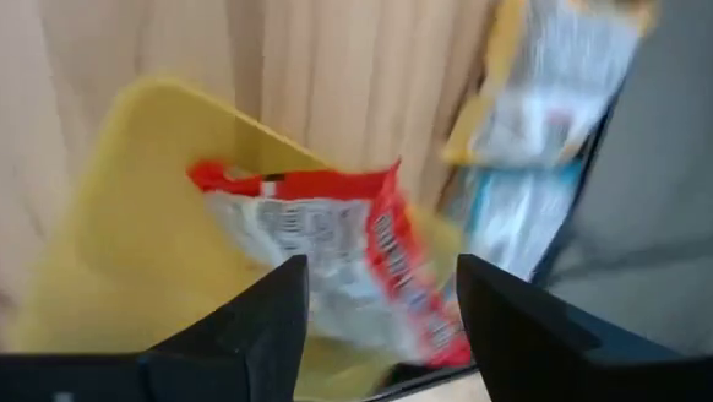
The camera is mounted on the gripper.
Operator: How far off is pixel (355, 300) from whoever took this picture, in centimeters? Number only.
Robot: 17.8
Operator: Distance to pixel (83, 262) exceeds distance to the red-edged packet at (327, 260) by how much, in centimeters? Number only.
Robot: 4.4
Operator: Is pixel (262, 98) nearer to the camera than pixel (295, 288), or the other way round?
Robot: pixel (295, 288)
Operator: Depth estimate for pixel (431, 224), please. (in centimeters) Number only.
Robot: 28.1
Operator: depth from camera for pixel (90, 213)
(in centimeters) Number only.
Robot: 20.0
